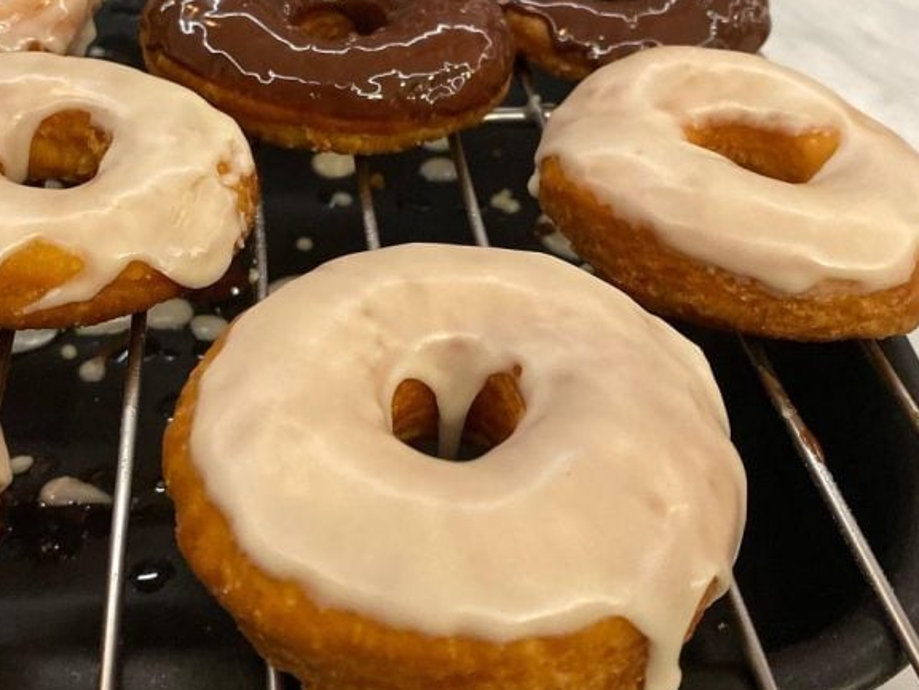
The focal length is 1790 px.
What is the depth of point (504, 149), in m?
0.409
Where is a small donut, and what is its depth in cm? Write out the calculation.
Position in the image: (471, 537)
Endpoints: (174, 417), (729, 556)
Apparent size = √((729 − 174)² + (556 − 417)²) = 572 px
Physical size ≈ 8.8 cm
Depth = focal length × physical size ÷ apparent size = 1790 × 8.8 ÷ 572 = 27.5 cm
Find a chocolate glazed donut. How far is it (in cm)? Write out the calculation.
Position in the image: (332, 45)
Endpoints: (141, 23), (511, 64)
Apparent size = √((511 − 141)² + (64 − 23)²) = 372 px
Physical size ≈ 7.9 cm
Depth = focal length × physical size ÷ apparent size = 1790 × 7.9 ÷ 372 = 38.0 cm
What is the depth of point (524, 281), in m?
0.310
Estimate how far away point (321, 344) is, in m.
0.293
